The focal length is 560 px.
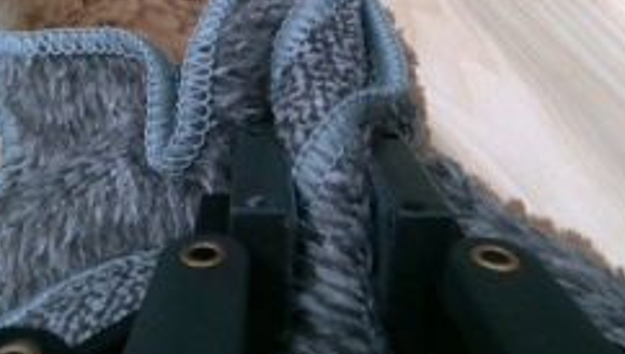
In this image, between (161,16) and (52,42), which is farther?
(161,16)

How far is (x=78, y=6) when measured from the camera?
0.149 m

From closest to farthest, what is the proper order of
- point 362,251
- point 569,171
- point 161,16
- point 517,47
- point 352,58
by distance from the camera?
point 362,251
point 352,58
point 161,16
point 569,171
point 517,47

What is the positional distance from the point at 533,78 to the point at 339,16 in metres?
0.158

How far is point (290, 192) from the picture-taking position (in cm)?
8.2

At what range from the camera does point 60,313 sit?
7.9 cm

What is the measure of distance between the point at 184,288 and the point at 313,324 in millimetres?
23

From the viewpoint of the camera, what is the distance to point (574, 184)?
0.222 meters

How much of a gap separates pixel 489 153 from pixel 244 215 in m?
0.176

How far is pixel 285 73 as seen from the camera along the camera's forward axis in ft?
0.334

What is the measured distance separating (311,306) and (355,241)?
0.038ft

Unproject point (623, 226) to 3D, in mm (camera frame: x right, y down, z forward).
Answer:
(111, 17, 214)

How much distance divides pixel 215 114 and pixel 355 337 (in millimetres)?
54

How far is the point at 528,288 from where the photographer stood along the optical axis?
0.217ft

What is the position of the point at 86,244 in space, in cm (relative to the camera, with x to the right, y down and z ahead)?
(-3.8, 1.1, 9.3)

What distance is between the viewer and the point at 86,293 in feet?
0.268

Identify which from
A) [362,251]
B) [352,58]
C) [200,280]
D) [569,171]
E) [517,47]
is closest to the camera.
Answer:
[200,280]

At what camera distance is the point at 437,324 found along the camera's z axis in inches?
2.98

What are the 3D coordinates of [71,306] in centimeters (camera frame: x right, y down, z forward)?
(-3.5, 1.9, 8.0)

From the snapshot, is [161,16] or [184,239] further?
[161,16]

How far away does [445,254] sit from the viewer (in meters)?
0.074

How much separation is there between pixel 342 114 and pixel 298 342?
0.037m

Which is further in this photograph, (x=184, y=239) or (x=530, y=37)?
(x=530, y=37)
